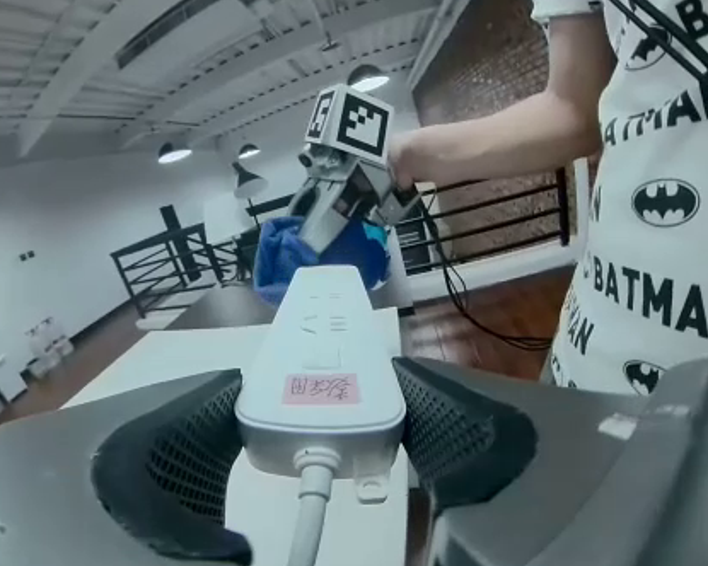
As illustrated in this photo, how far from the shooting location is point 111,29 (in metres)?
0.812

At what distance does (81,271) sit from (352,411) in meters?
4.442

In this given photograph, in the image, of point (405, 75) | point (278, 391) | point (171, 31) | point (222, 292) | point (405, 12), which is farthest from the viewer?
point (405, 75)

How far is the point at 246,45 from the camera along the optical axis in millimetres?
2136

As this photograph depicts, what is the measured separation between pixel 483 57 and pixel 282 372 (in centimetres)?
322.0

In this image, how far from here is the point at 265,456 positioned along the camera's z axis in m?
0.076

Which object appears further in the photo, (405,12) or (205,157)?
(205,157)

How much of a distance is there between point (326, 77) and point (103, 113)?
378.4 cm

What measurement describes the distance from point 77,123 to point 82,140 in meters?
0.439

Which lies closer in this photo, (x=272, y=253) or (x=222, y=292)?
(x=272, y=253)

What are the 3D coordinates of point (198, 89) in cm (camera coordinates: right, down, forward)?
(-211.0, -264.7, 248.0)

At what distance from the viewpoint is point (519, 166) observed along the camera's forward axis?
0.254 m

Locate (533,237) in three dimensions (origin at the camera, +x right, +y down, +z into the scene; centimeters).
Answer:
(135.0, -28.1, 176.9)

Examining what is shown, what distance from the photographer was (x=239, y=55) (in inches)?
90.09

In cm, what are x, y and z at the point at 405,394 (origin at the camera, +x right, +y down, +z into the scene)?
(1.9, 4.0, 9.3)

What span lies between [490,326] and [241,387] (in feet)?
5.228

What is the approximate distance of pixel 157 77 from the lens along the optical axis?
1.631 metres

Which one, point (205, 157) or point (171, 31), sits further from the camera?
point (205, 157)

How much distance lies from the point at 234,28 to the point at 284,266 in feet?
8.693

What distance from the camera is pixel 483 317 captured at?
59.71 inches

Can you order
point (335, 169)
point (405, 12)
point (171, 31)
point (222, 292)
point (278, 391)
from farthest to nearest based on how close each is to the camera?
1. point (405, 12)
2. point (171, 31)
3. point (222, 292)
4. point (335, 169)
5. point (278, 391)

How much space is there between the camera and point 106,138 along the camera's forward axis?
2.558 m

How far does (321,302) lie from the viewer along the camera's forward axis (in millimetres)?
134
